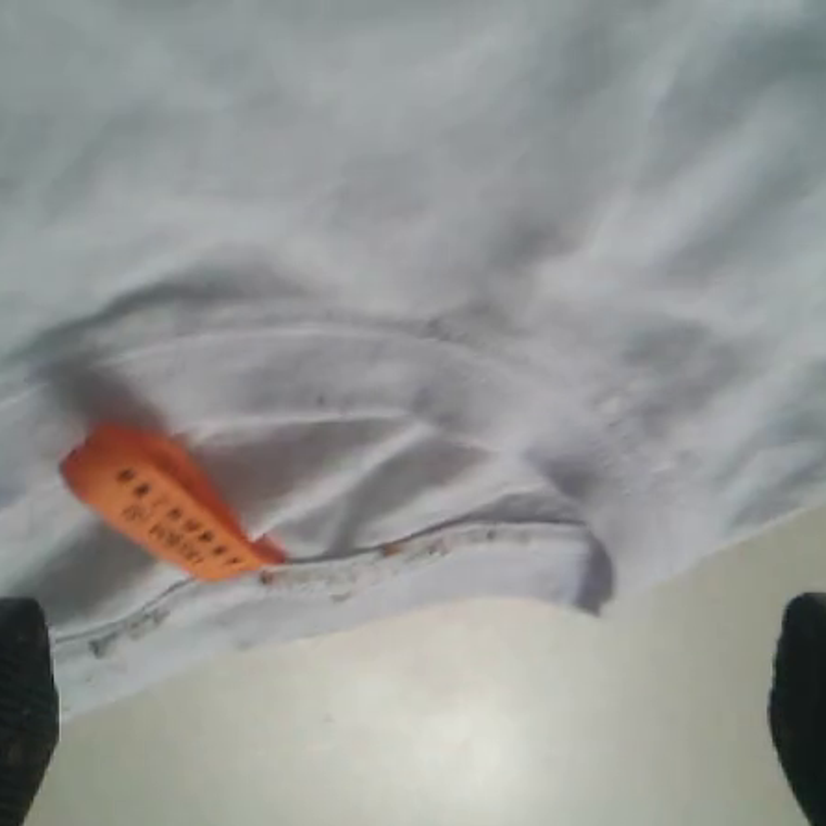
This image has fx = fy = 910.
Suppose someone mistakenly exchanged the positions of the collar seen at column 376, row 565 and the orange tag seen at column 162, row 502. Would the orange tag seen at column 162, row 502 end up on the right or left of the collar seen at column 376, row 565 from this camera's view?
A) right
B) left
A
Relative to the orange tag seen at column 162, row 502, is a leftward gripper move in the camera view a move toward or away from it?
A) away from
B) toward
B
